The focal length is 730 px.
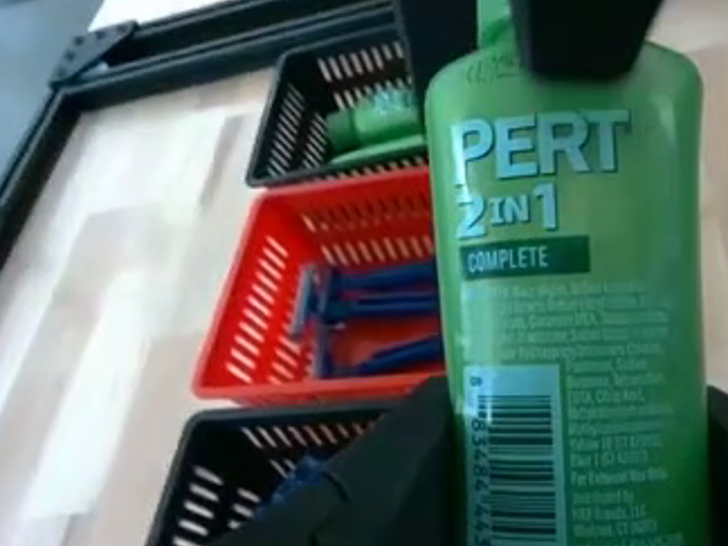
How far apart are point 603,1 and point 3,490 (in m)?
0.414

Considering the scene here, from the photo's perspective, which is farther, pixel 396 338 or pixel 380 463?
pixel 396 338

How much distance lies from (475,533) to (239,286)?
0.898ft

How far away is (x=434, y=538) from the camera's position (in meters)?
0.081

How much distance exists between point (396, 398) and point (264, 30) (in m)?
0.364

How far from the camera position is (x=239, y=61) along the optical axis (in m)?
0.558

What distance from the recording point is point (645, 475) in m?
0.078

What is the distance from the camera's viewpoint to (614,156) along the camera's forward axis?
81 mm

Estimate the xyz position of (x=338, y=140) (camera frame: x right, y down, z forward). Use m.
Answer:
(-0.013, -0.079, 0.447)

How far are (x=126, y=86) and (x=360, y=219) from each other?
12.09 inches

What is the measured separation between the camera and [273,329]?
14.11 inches

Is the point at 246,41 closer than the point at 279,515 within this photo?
No

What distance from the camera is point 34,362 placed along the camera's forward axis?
18.01 inches

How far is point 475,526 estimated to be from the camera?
0.279 ft

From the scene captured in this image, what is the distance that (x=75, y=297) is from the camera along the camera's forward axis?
47.9cm

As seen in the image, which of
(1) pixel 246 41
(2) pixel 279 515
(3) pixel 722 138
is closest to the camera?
(2) pixel 279 515

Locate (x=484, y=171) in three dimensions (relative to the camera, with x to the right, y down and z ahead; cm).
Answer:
(1.4, -1.2, 8.6)

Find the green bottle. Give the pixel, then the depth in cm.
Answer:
(567, 324), 8.0 cm
